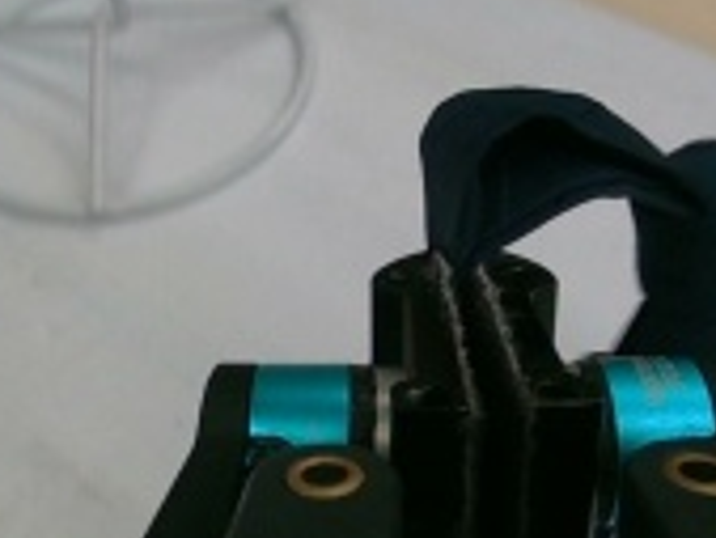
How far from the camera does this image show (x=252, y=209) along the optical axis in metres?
0.29

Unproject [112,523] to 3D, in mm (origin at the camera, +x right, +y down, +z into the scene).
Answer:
(-61, 63, 228)

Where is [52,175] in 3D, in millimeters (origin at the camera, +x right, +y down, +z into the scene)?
(-101, -31, 306)

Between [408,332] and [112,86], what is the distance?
0.864 feet

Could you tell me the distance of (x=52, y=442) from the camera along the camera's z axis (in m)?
0.24

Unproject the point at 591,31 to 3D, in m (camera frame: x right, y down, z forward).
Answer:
(0.084, -0.085, 0.333)

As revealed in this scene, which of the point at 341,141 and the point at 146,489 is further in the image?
the point at 341,141

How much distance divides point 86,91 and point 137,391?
0.13 m

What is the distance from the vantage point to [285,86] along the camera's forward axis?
32.6cm

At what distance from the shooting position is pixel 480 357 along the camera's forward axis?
0.09m

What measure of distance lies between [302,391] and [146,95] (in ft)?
0.86

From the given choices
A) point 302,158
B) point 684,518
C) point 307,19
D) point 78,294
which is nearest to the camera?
point 684,518

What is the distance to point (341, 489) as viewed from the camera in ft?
0.22

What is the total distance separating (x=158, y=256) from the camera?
0.921 ft

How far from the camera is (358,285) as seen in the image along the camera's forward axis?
26.8 cm

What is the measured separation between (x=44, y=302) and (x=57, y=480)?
0.197ft

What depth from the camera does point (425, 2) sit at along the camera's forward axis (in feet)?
1.15

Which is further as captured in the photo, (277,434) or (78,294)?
(78,294)

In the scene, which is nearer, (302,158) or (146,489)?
(146,489)

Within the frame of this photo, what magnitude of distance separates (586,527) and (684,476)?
15 mm

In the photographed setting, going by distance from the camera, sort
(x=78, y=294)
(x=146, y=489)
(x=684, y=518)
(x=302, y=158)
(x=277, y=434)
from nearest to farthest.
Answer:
1. (x=684, y=518)
2. (x=277, y=434)
3. (x=146, y=489)
4. (x=78, y=294)
5. (x=302, y=158)

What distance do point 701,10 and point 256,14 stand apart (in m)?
0.17

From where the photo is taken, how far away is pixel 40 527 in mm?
228
